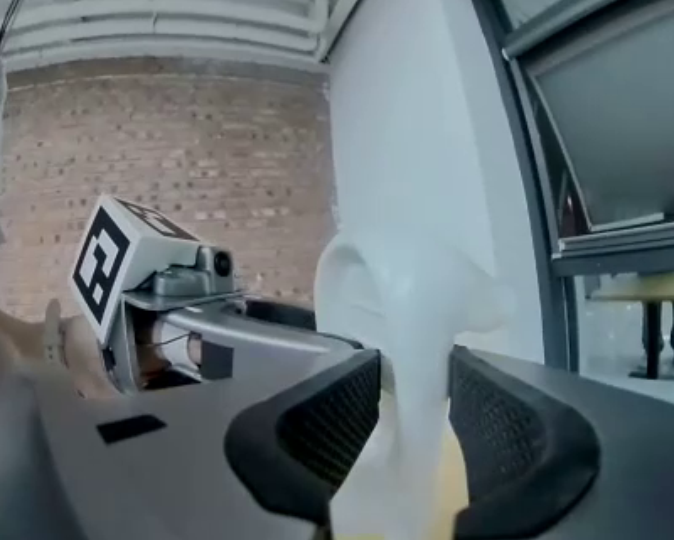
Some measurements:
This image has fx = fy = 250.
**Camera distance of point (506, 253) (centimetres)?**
61.8 cm

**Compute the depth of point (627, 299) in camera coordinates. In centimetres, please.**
63.8 cm

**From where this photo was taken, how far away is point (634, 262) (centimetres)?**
40.8 cm

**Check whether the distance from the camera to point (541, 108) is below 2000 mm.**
yep

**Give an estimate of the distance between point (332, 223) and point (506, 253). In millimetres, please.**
1289 mm

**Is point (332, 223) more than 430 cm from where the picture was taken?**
nope

